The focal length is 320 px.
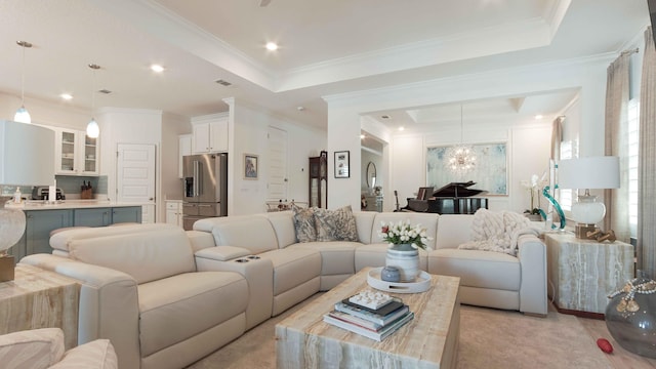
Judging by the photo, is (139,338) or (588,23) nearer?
(139,338)

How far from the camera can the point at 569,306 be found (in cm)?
277

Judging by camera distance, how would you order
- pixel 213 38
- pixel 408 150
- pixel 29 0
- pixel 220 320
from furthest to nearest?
pixel 408 150, pixel 213 38, pixel 29 0, pixel 220 320

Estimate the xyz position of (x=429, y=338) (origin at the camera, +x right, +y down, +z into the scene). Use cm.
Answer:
(44, 66, 137)

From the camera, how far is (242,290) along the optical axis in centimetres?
226

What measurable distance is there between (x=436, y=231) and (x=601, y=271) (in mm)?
1443

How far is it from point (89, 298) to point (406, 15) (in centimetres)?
341

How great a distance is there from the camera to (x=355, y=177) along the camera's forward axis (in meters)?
5.06

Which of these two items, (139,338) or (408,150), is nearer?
(139,338)

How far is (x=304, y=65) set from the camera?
448 cm

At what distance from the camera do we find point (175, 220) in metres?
6.05

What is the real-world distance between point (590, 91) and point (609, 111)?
16.1 inches

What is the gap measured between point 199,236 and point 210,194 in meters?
2.70

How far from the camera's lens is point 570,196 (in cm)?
509

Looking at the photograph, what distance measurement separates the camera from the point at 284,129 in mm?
6590

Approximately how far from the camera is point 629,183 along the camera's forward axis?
306 centimetres

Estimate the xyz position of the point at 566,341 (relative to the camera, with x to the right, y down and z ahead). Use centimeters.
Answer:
(168, 111, 227)

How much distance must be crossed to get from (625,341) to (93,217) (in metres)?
5.23

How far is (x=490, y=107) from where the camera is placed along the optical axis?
6.05 m

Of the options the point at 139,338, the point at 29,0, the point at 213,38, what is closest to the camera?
the point at 139,338

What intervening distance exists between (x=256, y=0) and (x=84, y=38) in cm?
177

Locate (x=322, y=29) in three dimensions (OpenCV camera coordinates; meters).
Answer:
(-0.06, -1.69, 3.50)

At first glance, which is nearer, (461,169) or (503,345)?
(503,345)
